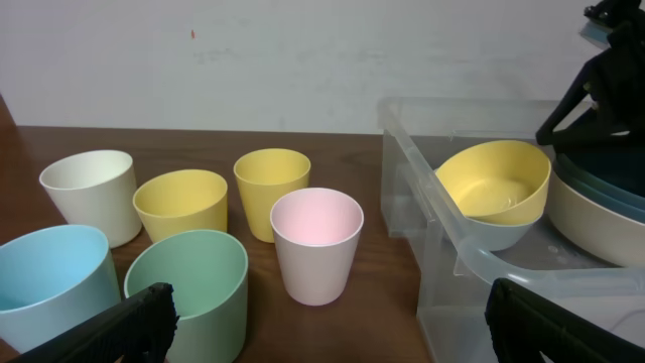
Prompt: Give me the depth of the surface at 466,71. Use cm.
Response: That's 54.0 cm.

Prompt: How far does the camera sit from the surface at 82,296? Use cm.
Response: Close to 20.5 cm.

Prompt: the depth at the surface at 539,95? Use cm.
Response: That's 56.0 cm.

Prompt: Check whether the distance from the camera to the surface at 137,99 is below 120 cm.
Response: yes

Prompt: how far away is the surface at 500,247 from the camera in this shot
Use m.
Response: I'd say 0.324 m.

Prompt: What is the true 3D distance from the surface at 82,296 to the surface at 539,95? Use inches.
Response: The distance is about 26.4 in.

